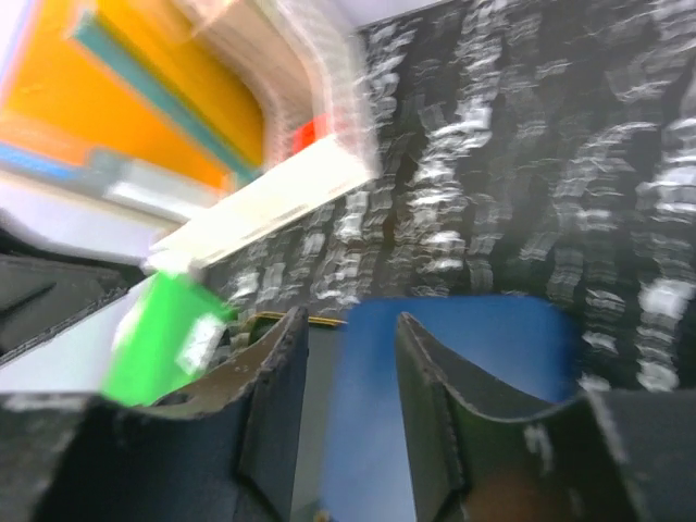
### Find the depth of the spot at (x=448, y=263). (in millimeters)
About 417 mm.

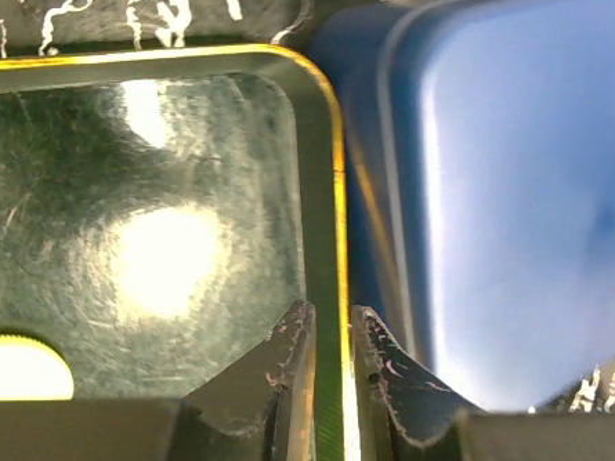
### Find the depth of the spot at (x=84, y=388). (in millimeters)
About 209 mm.

